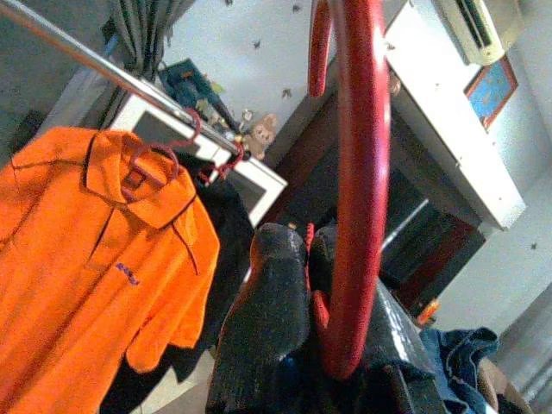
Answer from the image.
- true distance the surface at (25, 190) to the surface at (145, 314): 282 mm
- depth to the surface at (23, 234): 535 mm
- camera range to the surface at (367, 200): 52 mm
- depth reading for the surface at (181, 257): 629 mm
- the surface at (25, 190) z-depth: 521 mm
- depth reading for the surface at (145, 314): 631 mm
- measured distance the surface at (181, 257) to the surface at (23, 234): 242 mm
